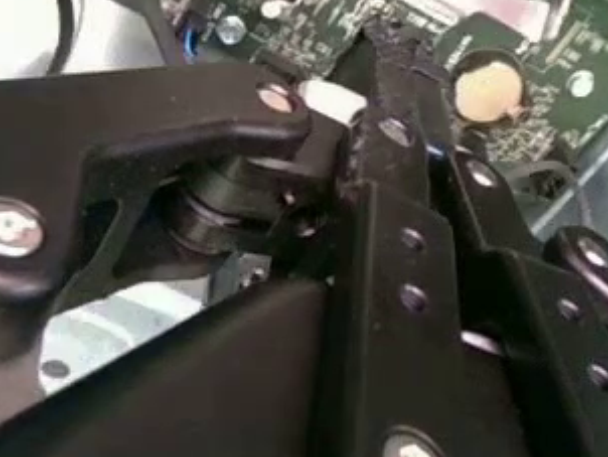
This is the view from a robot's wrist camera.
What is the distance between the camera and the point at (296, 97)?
About 11.9 cm.
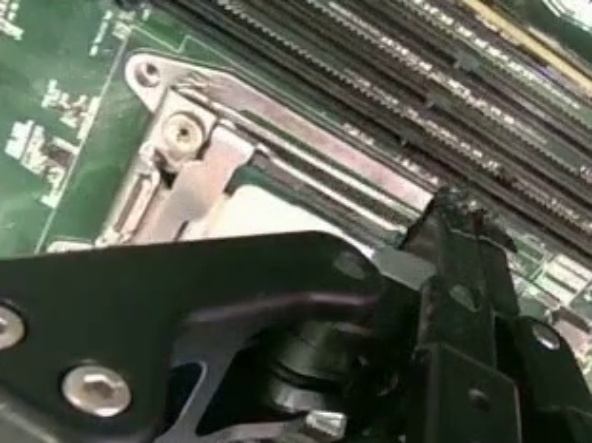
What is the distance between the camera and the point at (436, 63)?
About 15.6 cm.
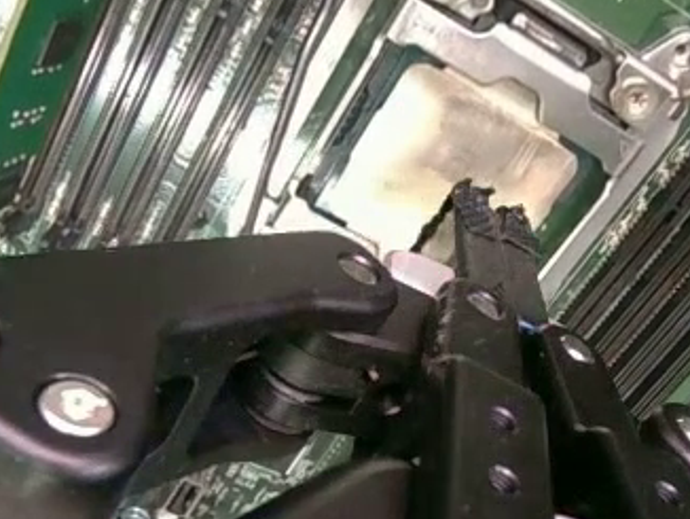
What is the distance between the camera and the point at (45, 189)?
About 18.8 cm.
